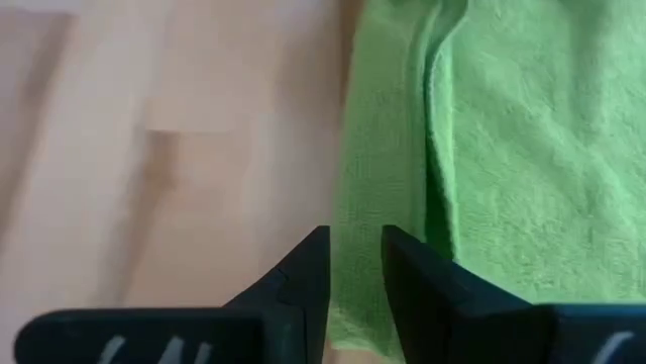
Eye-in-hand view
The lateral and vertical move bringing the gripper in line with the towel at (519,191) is 2.8 in right and 0.2 in up.
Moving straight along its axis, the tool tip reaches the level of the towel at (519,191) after 1.3 in.
